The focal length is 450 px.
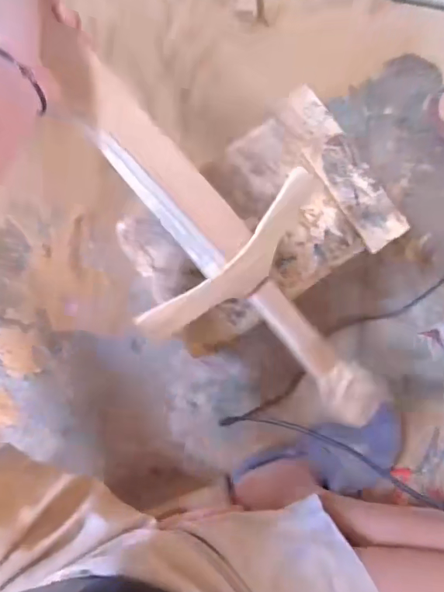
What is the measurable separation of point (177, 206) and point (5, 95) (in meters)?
0.166

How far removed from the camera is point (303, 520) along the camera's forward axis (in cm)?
48.5

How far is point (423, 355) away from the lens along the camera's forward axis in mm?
730

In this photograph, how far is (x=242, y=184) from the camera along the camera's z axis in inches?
23.11

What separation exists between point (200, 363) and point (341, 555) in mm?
363

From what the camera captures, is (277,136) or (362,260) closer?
(277,136)

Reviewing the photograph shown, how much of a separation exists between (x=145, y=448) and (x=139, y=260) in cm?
32.2

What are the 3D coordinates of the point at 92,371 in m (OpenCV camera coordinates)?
(-0.212, 0.124, 0.734)

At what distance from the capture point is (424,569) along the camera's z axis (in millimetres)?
420

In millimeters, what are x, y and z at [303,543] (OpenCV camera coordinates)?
(83, 252, 456)

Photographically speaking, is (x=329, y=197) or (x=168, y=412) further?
(x=168, y=412)

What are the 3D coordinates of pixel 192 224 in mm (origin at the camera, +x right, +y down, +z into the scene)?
(-28, -69, 433)

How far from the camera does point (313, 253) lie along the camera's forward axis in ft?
1.902

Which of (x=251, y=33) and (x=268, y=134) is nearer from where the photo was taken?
(x=268, y=134)

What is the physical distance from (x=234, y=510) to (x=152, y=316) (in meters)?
0.259

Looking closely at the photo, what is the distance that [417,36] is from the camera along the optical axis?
0.756m

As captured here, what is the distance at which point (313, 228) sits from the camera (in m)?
0.587

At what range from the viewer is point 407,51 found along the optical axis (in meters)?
0.763

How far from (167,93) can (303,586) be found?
71.4 centimetres

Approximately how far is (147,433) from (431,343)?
48.5 centimetres

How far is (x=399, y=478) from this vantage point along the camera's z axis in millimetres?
654
